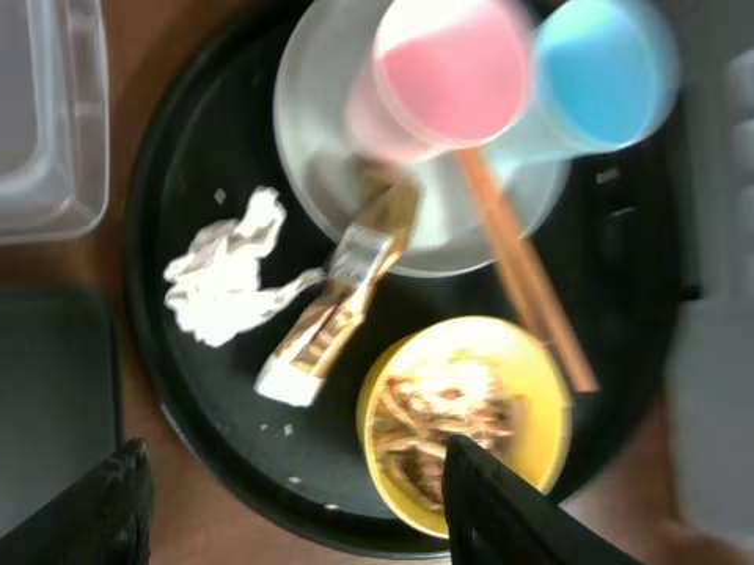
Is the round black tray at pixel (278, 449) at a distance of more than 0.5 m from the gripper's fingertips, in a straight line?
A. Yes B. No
B. No
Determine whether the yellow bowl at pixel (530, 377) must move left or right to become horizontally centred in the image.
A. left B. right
A. left
